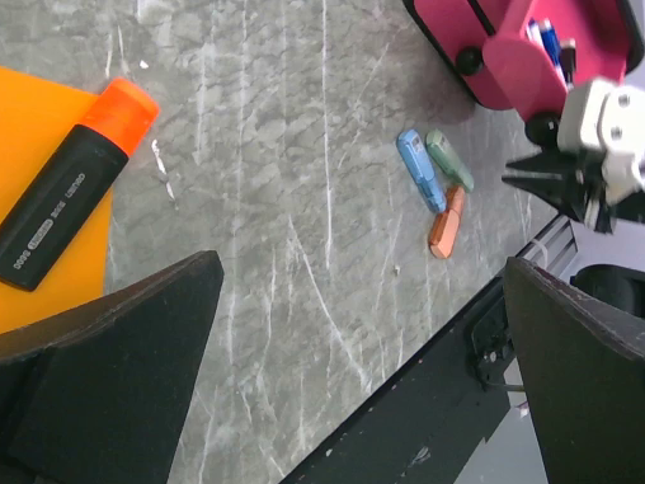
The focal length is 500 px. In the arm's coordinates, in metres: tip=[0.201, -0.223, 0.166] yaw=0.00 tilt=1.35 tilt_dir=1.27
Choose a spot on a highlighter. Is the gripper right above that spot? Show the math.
Highlighter: at (70, 184)
Spot straight below the gripper: (119, 301)
Error right in the image ≈ -0.037 m
Error up in the image ≈ 0.045 m
Image right, in the arm's axes = (cos(yaw), sin(yaw)) = (cos(0.00), sin(0.00)) = (1.000, 0.000)
Image up, in the arm's axes = (-sin(yaw), cos(yaw)) = (0.000, 1.000)
Move = error right × image right + error up × image up = -0.037 × (1.000, 0.000) + 0.045 × (0.000, 1.000) = (-0.037, 0.045) m
Goal = tip + move = (0.201, -0.223) + (-0.037, 0.045) = (0.164, -0.178) m
Length of the move = √((-0.037)² + 0.045²) = 0.058 m
Lined up (within 0.02 m)? 0.058 ≥ 0.02, so no
